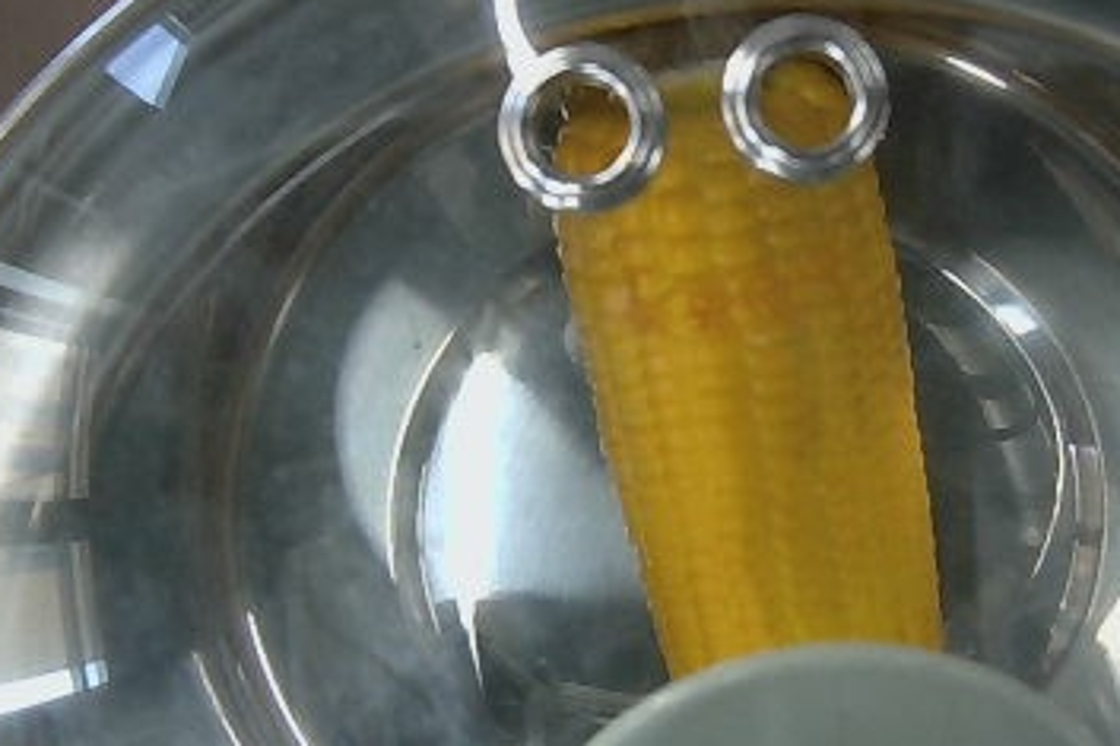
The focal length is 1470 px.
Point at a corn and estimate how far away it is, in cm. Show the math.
Pixel: (734, 296)
Opposite edges: (594, 396), (907, 344)
Size in pixels = sqrt((907 - 594)**2 + (396 - 344)**2) = 317 px
Physical size ~ 4.9 cm
Depth = focal length * physical size / size in pixels = 1470 * 4.9 / 317 = 22.7 cm
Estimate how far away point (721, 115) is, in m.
0.197
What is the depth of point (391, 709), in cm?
25.1
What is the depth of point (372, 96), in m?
0.175
